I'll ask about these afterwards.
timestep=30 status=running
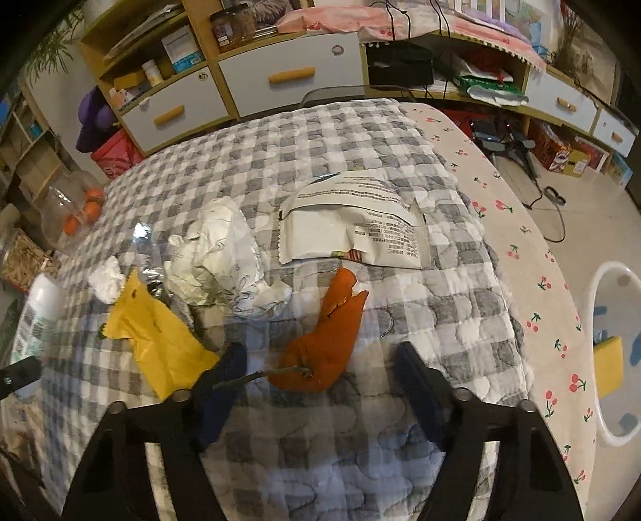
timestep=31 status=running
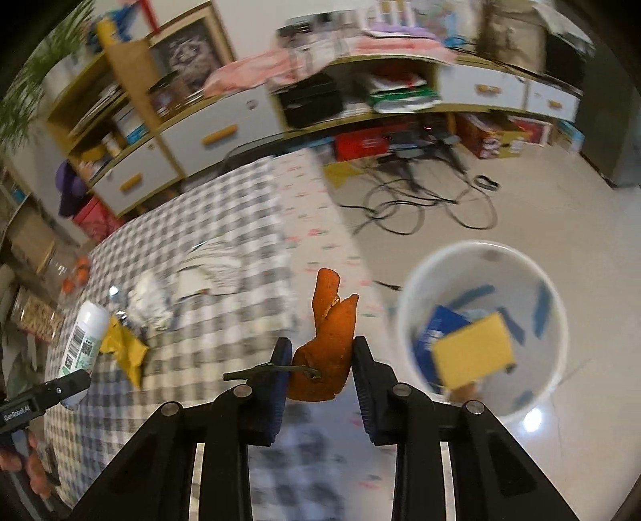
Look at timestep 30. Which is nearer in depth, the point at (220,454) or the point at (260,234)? the point at (220,454)
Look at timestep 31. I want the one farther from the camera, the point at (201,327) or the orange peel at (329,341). the point at (201,327)
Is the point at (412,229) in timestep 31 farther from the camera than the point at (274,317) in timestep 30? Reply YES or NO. YES
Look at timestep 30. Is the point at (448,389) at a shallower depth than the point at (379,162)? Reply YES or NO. YES
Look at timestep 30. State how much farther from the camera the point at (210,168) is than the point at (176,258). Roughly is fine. 96 mm
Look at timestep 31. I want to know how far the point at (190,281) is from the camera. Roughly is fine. 258 mm
